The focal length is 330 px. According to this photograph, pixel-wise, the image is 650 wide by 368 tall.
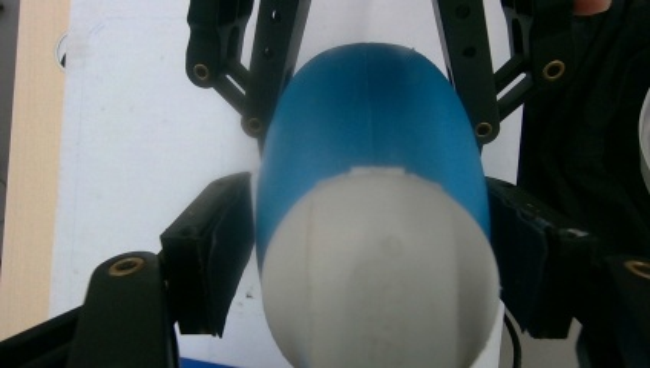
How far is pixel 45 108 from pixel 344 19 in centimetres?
37.7

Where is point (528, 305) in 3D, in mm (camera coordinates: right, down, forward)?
(50, 30, 82)

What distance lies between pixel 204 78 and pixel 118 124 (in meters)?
0.36

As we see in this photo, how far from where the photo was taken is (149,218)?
1.226 ft

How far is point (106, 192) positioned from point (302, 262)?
0.42 metres

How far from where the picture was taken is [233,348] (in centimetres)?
35.9

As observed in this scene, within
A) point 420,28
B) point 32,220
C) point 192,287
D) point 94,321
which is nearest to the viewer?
point 94,321

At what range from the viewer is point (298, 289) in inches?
1.78

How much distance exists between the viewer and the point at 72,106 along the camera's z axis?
0.39 metres

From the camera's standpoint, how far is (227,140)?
1.184 ft

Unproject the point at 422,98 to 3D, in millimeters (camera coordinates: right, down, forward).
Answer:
(22, -19, 75)

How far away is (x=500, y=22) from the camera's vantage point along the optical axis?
324 mm

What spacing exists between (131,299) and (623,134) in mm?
502

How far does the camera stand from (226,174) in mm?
362

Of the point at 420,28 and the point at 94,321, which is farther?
the point at 420,28

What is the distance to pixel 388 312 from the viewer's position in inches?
1.74

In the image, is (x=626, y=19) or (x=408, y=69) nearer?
(x=408, y=69)

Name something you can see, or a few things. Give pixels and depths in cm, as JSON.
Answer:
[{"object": "white cap", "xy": [379, 259], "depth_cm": 4.5}]
